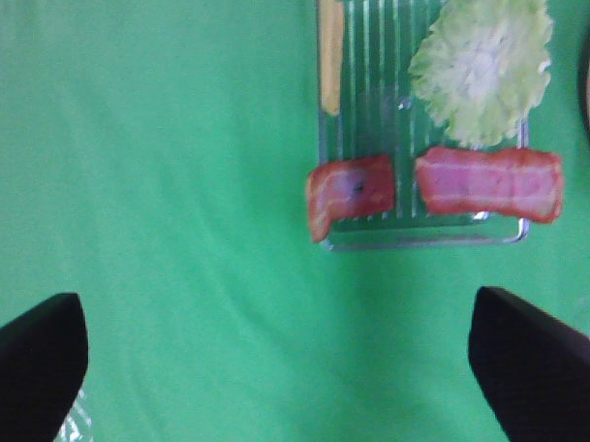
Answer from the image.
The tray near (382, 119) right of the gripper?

yep

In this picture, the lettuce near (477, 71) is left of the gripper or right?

right

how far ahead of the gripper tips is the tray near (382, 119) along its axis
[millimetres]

256 mm

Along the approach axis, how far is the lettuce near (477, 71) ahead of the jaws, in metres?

0.252 m

